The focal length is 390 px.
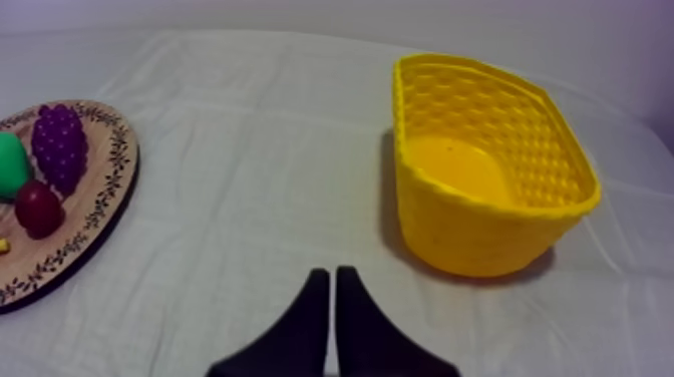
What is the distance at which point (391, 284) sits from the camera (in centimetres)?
30.7

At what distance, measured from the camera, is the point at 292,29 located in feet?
1.971

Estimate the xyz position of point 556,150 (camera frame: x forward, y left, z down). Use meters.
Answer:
(0.348, -0.207, -0.039)

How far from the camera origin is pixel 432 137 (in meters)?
0.444

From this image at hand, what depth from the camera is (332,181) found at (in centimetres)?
37.9

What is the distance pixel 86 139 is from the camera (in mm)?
364

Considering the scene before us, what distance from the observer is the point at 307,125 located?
0.437 meters

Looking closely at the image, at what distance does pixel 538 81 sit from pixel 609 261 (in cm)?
37.5

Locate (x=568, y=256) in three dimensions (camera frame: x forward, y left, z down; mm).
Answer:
(354, -228, 69)

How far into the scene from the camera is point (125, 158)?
0.341 m

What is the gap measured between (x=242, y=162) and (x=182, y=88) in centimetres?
17.1

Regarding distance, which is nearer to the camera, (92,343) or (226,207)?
(92,343)

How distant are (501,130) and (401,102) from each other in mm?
176

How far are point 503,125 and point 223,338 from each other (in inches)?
14.33

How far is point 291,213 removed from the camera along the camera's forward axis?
0.345m

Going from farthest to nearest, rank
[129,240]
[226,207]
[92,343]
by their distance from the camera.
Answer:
[226,207], [129,240], [92,343]

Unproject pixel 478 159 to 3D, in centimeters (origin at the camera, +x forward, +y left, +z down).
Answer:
(43.5, -15.1, -3.5)

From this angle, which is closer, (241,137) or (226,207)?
(226,207)

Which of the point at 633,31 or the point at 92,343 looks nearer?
the point at 92,343

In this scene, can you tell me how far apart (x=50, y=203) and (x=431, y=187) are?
1.033 ft

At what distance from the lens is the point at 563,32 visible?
1.854 feet

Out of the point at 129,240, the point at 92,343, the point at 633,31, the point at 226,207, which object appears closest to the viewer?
the point at 92,343

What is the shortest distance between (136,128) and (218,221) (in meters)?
0.174
